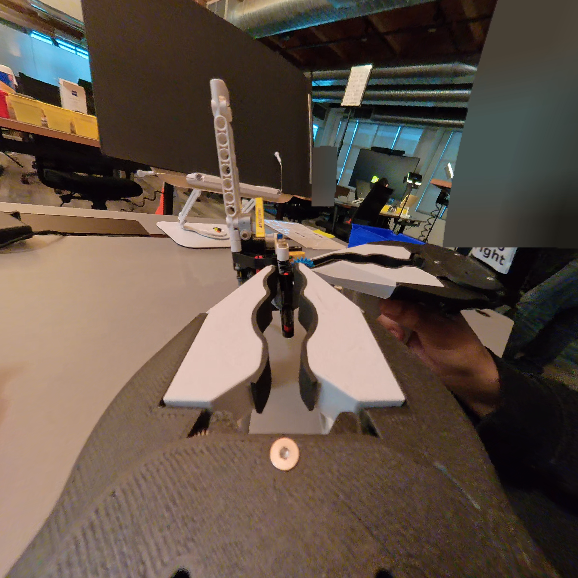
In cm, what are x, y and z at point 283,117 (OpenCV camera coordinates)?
(-1.3, -39.9, 56.4)

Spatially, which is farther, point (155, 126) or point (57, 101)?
point (57, 101)

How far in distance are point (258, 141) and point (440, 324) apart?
50.9 centimetres

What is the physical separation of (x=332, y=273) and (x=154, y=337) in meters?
0.203

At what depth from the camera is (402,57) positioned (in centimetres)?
438.8

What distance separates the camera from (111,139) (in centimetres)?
35.4

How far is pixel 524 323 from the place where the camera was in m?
1.479

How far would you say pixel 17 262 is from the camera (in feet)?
1.019

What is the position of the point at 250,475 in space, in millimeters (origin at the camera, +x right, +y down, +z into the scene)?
(-7, 36, 47)

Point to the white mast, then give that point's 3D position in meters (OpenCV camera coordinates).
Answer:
(223, 147), at (-0.038, -0.082, 0.140)

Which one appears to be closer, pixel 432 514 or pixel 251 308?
pixel 432 514

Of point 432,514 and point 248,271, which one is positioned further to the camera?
point 248,271

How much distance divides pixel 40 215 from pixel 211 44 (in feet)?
1.456

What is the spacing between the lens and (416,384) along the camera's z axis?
0.068 metres

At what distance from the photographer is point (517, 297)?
8.28 inches

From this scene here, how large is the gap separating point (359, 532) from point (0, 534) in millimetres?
191

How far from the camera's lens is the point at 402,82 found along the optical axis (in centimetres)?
451.5

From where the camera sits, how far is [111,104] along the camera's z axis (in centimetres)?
35.2

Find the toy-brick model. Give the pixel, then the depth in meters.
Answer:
(250, 247), 0.173 meters

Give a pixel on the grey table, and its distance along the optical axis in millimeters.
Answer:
(94, 297), 290 millimeters
